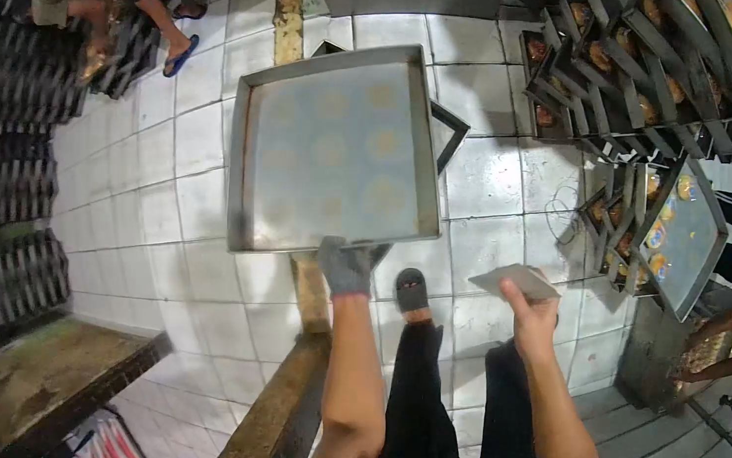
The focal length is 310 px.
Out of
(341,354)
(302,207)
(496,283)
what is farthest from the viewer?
(302,207)

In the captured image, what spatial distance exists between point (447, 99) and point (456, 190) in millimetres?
344

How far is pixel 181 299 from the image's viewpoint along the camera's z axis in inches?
51.31

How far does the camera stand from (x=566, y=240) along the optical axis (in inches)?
40.30

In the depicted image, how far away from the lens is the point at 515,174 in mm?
1043

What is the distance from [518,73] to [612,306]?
3.656 feet

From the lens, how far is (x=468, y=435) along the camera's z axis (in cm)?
120.8

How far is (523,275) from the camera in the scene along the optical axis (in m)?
0.362

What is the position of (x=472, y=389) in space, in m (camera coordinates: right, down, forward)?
(0.458, 0.713, 1.169)

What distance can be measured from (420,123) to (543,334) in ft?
1.532

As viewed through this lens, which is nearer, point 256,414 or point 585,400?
point 256,414

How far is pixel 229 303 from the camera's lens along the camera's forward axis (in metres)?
1.260

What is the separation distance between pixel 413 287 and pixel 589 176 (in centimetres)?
84.2

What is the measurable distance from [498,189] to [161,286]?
5.290ft

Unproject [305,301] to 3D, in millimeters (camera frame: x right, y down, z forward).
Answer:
(-241, 287, 1184)

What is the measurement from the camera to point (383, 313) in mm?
1161

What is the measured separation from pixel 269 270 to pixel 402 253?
0.541m

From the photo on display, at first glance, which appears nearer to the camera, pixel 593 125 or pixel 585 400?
pixel 593 125

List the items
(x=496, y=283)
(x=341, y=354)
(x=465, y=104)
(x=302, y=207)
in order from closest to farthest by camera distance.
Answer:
(x=496, y=283) → (x=341, y=354) → (x=302, y=207) → (x=465, y=104)

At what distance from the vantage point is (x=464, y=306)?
1128 mm

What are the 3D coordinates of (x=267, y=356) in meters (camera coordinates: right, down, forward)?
(-0.455, 0.571, 1.263)

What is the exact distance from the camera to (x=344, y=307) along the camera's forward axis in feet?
1.619

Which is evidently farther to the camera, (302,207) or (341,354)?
(302,207)
